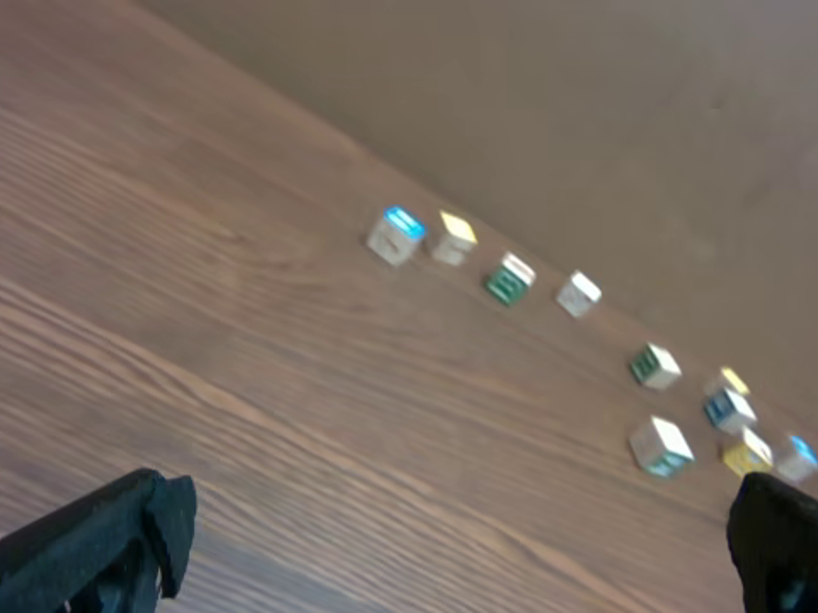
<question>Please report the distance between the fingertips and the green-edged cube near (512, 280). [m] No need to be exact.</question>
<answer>0.40 meters.</answer>
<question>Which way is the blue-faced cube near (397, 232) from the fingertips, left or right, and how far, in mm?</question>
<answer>33 millimeters to the left.</answer>
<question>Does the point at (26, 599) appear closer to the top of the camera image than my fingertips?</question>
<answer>No.</answer>
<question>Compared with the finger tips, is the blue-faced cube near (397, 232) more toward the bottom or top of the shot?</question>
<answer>Top.</answer>
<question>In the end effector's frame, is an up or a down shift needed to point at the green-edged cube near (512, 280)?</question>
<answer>Down.</answer>
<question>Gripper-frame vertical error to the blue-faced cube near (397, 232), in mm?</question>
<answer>64 millimeters down.</answer>
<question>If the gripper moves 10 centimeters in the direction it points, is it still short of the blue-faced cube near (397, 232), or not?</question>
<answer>Yes.</answer>
